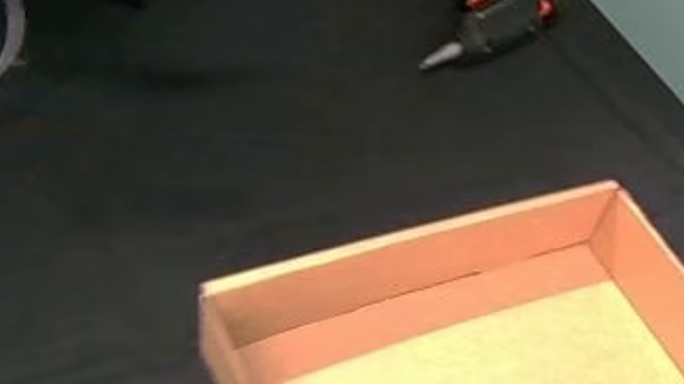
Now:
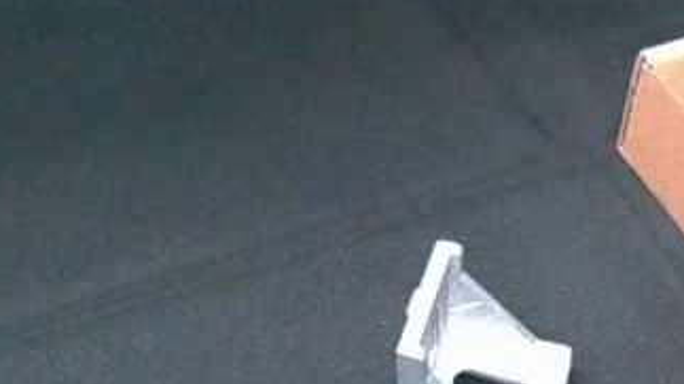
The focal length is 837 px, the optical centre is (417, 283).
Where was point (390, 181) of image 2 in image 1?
out of view
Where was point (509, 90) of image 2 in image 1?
[118, 280]
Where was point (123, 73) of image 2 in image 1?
out of view
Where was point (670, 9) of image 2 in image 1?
[287, 204]
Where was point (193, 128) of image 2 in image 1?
out of view
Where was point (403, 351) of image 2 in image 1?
out of view
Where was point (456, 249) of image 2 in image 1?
out of view
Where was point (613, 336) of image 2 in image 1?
out of view
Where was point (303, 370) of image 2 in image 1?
out of view
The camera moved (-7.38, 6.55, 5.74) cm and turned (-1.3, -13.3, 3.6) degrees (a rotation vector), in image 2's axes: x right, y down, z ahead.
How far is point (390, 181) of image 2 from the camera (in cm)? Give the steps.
Same point in image 1: out of view, so can't triangulate
Depth by eye ≈ 27.4 cm
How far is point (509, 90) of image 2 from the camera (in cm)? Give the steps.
Same point in image 1: (118, 280)
Lens distortion: small
Without the rotation = (118, 280) rotated by (1.3, 13.3, -3.6) degrees = (323, 273)
Shift in x = 323 - 509 = -186 px
Pixels from centre = 323 - 417 = -94 px
Depth = (focal length * move right - pixels from centre * move ahead) / shift = (837 * (-7.38) - (-94) * 5.74) / (-186) = (-6177.06 - (-539.56)) / (-186) = -5637.5 / (-186) = 30.3 cm
